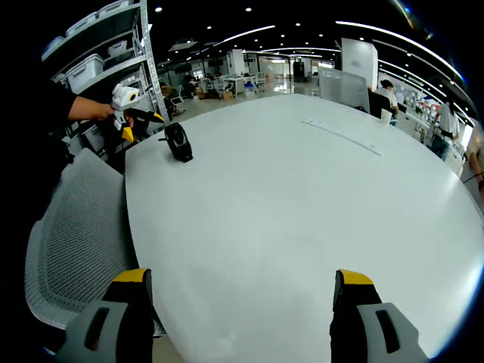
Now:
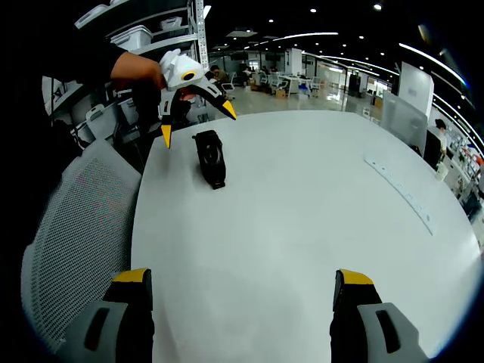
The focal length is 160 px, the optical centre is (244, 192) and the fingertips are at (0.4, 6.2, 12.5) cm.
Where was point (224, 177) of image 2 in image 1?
[191, 153]
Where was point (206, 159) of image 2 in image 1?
[176, 141]
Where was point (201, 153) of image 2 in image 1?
[171, 138]
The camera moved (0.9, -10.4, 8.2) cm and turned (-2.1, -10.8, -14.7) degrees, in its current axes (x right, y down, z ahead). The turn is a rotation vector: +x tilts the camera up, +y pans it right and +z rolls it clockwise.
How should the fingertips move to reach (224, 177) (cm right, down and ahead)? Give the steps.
Match in image 1: (191, 153)
Lens distortion: too large to triangulate
Estimated depth ≈ 29.4 cm
Right of the camera = (x − centre x) × depth / focal length = (224 − 244) × 29.4 / 160 = -3.7 cm
Down from the camera = (y − centre y) × depth / focal length = (177 − 192) × 29.4 / 160 = -2.8 cm
Offset = (right, down, depth) − fingertips = (-3.7, -2.8, 29.4) − (0.4, 6.2, 12.5) = (-4.1, -9.0, 16.9) cm
Between the fingers? no
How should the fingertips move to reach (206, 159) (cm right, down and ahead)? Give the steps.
Match in image 1: (176, 141)
Lens distortion: too large to triangulate
Estimated depth ≈ 28.2 cm
Right of the camera ≈ -6.8 cm
Down from the camera ≈ -6.0 cm
Offset = (right, down, depth) − fingertips = (-6.8, -6.0, 28.2) − (0.4, 6.2, 12.5) = (-7.2, -12.2, 15.7) cm
Between the fingers? no
